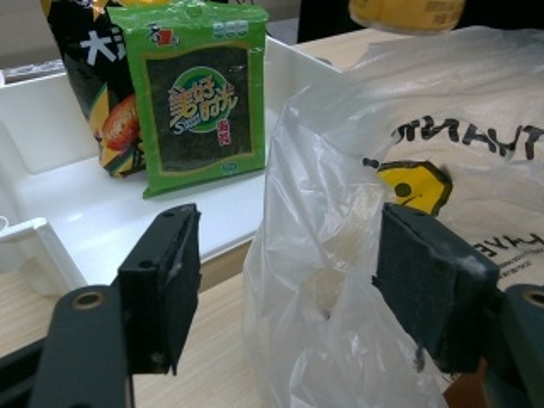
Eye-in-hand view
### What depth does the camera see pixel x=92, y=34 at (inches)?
10.0

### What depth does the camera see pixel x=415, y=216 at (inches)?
3.8

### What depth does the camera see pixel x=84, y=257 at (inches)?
10.3

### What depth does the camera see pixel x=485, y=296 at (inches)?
2.8

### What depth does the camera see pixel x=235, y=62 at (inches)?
11.2

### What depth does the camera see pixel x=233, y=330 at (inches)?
9.0

